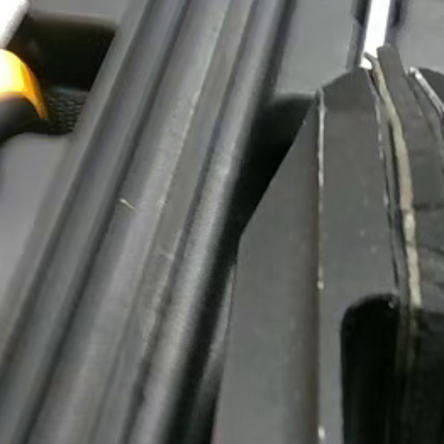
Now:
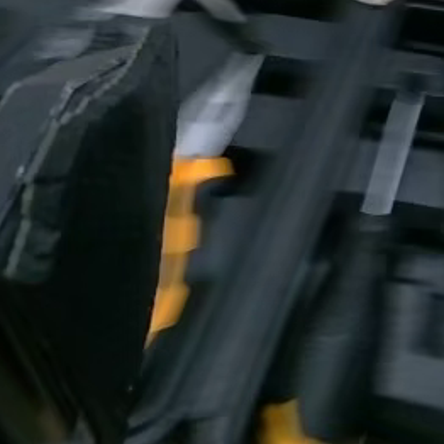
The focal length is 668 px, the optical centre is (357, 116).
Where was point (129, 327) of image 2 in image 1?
on the gripper
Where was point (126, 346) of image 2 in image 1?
on the gripper
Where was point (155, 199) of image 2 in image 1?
on the gripper
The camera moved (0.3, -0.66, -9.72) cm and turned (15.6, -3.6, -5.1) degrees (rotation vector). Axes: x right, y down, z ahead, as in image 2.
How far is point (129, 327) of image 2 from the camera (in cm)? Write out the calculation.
In image 1: it moves with the camera, so can't triangulate
Depth ≈ 7.5 cm
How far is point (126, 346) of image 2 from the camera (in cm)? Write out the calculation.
In image 1: it moves with the camera, so can't triangulate
Depth ≈ 7.4 cm
